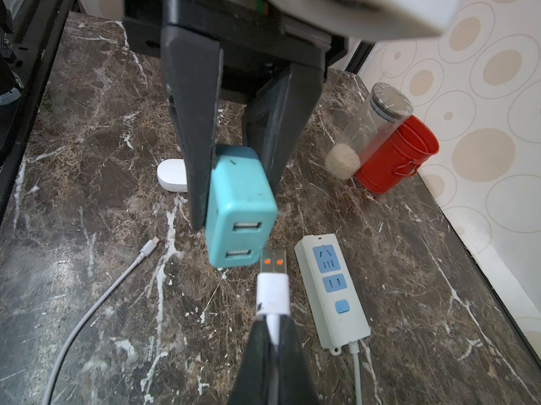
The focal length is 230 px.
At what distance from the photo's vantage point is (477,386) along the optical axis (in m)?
0.327

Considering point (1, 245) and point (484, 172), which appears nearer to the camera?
point (1, 245)

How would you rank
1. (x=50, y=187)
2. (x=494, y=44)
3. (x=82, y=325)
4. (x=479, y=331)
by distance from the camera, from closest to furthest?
(x=82, y=325) → (x=50, y=187) → (x=479, y=331) → (x=494, y=44)

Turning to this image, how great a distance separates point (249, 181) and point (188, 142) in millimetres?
30

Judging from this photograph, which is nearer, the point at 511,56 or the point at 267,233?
the point at 267,233

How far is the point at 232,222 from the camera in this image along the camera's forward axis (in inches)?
3.66

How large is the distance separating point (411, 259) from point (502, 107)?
344mm

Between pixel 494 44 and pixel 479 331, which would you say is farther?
pixel 494 44

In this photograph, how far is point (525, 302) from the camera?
17.13 inches

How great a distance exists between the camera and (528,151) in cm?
42.0

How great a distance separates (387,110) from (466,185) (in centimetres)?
34.0

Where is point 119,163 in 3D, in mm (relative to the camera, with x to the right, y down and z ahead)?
(-207, -50, 320)

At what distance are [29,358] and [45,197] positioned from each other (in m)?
0.157

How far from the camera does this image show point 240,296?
0.937 ft

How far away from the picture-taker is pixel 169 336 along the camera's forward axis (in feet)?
0.799

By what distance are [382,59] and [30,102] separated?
79.6 cm

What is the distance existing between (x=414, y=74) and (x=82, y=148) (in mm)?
734

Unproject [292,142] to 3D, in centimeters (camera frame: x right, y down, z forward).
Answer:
(1.1, -2.9, 11.8)

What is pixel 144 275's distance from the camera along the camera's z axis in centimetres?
26.4

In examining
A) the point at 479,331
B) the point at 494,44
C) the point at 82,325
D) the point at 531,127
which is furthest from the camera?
the point at 494,44

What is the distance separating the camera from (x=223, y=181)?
97 millimetres

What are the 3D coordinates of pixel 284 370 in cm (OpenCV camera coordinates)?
(0.4, 4.6, 6.8)

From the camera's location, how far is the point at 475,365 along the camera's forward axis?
1.123ft
